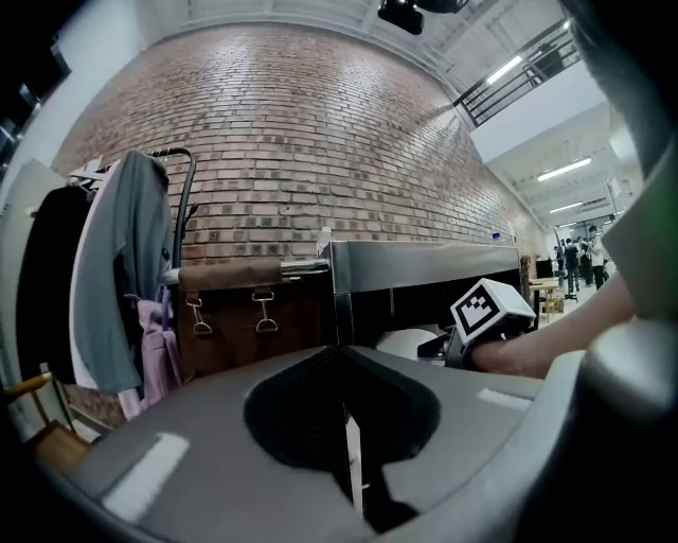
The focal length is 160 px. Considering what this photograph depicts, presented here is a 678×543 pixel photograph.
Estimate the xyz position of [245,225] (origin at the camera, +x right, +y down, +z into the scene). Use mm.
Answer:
(-398, -179, 610)

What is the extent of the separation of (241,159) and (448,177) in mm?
1587

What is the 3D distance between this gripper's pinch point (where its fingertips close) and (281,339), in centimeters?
16.4

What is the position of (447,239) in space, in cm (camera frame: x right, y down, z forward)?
(78.6, -20.8, 102.8)

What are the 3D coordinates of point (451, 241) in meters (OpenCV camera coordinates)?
(0.838, -0.198, 1.046)

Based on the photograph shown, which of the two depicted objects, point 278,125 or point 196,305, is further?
point 278,125

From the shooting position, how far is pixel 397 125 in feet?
3.385

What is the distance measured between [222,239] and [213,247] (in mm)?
53

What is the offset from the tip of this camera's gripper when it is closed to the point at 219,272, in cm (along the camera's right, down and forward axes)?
(-16.9, -4.8, 7.7)

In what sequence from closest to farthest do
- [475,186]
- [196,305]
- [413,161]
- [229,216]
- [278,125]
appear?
[196,305]
[229,216]
[278,125]
[413,161]
[475,186]

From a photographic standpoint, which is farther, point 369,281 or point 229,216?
point 229,216

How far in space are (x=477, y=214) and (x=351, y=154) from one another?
1409mm

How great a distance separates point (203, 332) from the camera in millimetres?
190

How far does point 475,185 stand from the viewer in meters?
1.386

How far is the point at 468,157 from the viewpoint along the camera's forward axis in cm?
147.5

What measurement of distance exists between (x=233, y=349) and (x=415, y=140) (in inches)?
67.09

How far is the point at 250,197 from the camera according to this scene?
0.625 metres

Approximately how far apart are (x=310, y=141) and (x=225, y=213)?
599 millimetres

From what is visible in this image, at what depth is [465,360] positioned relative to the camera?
16.2 cm

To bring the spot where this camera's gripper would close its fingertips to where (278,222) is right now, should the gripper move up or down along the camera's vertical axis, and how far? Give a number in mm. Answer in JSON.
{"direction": "up", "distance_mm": 252}

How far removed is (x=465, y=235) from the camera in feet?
3.719

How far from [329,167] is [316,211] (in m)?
0.285

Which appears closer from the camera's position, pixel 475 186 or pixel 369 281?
pixel 369 281

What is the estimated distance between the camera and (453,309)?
0.200 meters

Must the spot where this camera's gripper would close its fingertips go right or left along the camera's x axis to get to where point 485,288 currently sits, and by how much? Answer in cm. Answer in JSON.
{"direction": "right", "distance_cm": 18.6}

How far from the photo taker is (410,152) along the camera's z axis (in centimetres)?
102.3

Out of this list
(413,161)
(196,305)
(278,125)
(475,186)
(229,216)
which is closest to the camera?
(196,305)
